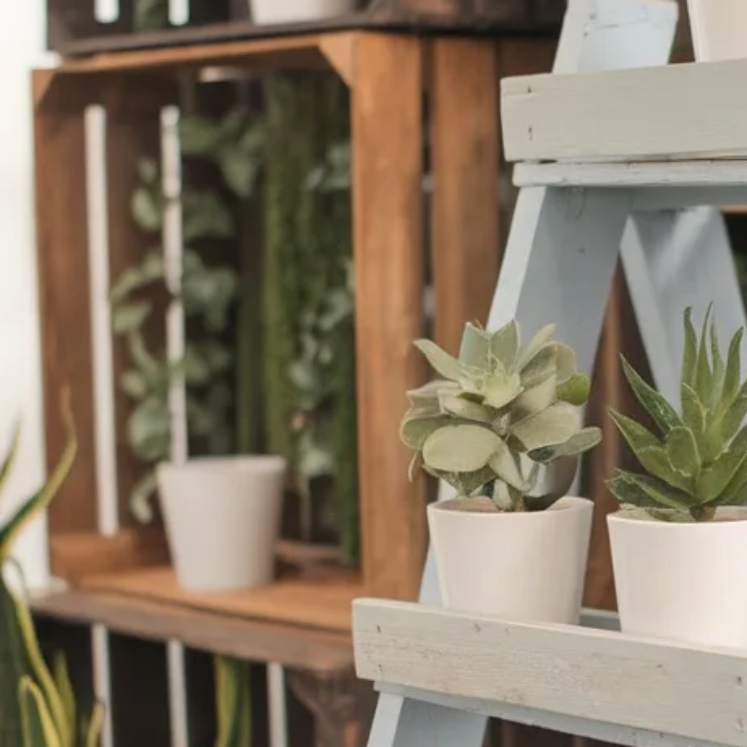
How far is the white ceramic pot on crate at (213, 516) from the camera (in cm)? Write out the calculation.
Opposite edges: (221, 456), (221, 593)
Actual size: about 14.3 cm
Size in the image = 593 - 456 = 137 px
Focal length: about 2070 px
Distance = focal length * actual size / size in the image = 2070 * 14.3 / 137 = 216.1 cm
